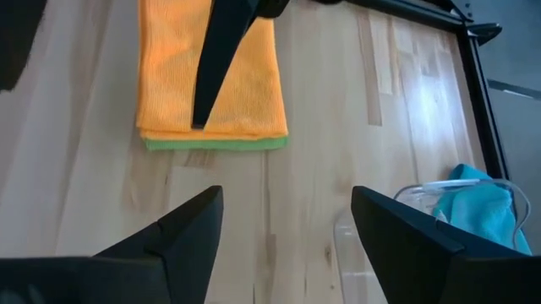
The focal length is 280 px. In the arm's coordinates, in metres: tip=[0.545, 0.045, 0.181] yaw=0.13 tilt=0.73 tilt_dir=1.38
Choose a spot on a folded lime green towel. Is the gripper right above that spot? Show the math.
Folded lime green towel: at (211, 144)
Going straight down, the gripper lands at: (231, 227)
Gap right in the image: about -0.027 m
Gap up in the image: about 0.081 m
Image right, in the arm's axes = (cos(yaw), sin(yaw)) = (cos(0.13), sin(0.13)) = (0.992, 0.130)
Image up, in the arm's axes = (-sin(yaw), cos(yaw)) = (-0.130, 0.992)
Move = gap right * image right + gap up * image up = -0.027 * (0.992, 0.130) + 0.081 * (-0.130, 0.992) = (-0.037, 0.077) m
Target = tip + move = (0.545, 0.045) + (-0.037, 0.077) = (0.508, 0.122) m
Distance to move = sqrt((-0.037)^2 + 0.077^2) = 0.085 m
Lined up (within 0.02 m)? 0.085 >= 0.02, so no
